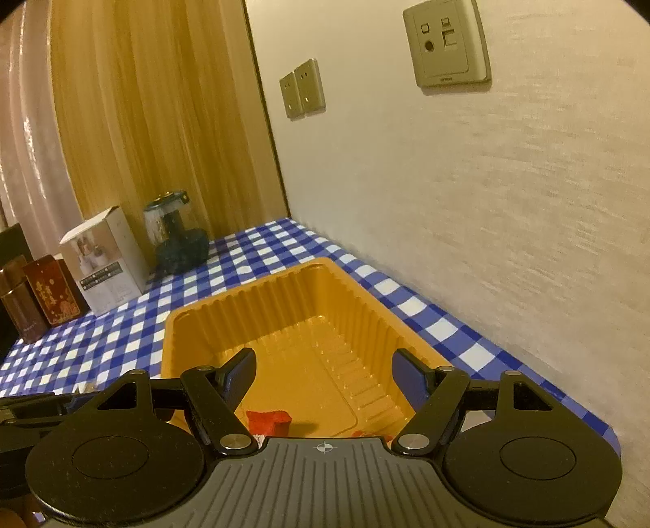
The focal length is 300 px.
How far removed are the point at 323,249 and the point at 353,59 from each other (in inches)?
13.02

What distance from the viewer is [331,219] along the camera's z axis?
1.815 feet

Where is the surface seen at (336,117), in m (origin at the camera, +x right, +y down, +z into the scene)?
(0.020, -0.237, 0.397)

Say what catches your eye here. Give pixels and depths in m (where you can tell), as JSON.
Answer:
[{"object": "red wrapped snack", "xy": [267, 420], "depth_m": 0.220}, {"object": "dark green glass jar", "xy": [175, 240]}, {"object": "orange plastic tray", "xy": [284, 293], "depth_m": 0.367}, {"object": "white carton", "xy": [106, 260], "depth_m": 0.490}]

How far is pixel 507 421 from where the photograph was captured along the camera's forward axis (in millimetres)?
58

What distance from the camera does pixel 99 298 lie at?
50.8cm

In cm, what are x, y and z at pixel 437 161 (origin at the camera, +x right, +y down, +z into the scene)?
(11.1, -11.5, 26.5)

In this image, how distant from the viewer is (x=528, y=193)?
0.613 ft

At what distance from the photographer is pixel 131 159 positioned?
1.810ft

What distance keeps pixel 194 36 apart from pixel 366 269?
66.4 cm

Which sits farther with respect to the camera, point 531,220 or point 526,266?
point 526,266

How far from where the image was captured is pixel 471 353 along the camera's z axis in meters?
0.27

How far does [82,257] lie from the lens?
46.4 centimetres

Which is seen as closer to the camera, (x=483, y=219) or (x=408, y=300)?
(x=483, y=219)

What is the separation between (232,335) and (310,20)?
0.47 metres

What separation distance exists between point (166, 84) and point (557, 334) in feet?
2.64

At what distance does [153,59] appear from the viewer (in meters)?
0.47

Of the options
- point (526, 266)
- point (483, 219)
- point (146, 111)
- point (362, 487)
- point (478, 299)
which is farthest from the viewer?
point (146, 111)
